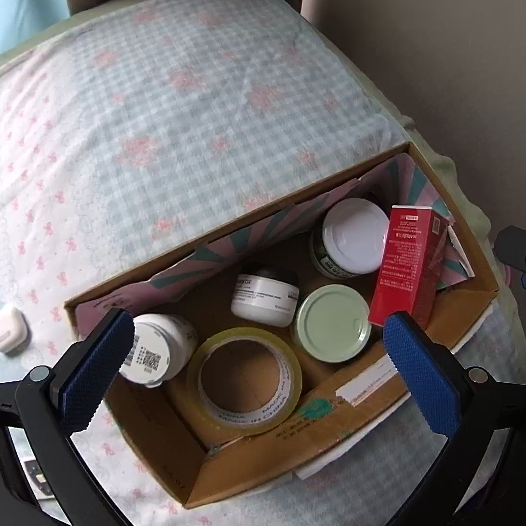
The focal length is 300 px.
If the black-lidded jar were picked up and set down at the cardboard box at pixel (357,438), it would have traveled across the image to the right.
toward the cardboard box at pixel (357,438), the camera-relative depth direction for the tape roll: closer
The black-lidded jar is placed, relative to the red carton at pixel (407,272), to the left in this shot.
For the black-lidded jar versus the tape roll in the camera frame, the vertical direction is up.
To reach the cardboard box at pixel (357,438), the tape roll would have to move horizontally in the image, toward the right.
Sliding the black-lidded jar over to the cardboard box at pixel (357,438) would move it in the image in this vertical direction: down.
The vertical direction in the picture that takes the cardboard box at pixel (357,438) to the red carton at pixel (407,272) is up.
